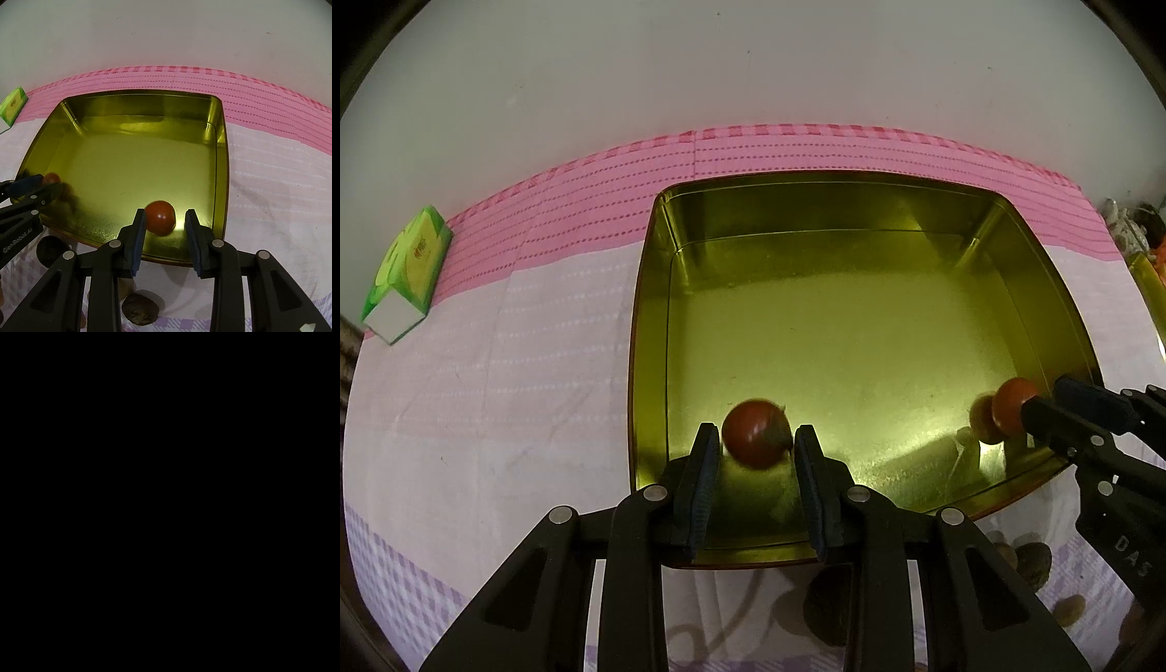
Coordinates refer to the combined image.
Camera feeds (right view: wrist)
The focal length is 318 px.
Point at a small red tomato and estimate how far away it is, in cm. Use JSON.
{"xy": [756, 432], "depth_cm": 10.6}
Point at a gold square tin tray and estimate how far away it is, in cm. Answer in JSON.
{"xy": [856, 331], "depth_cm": 16.5}
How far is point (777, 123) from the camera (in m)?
0.263
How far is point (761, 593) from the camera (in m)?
0.110
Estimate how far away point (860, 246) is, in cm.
19.1
